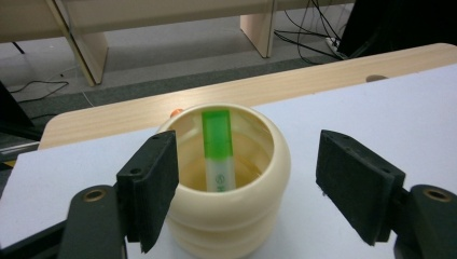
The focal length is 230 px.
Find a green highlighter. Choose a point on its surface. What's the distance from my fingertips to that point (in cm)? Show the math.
Where the fingertips would meet: at (248, 145), depth ≈ 11.4 cm
Green highlighter: at (221, 182), depth ≈ 19.0 cm
Forward = object depth - fingertip depth = 19.0 - 11.4 = 7.6 cm
Right of the fingertips ≈ -1.5 cm
Down from the fingertips ≈ 3.6 cm
Straight-line distance = √(forward² + right² + down²) = √(7.6² + (-1.5)² + 3.6²) = 8.5 cm
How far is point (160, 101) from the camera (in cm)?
38.5
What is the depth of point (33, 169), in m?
0.268
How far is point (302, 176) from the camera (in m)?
0.257
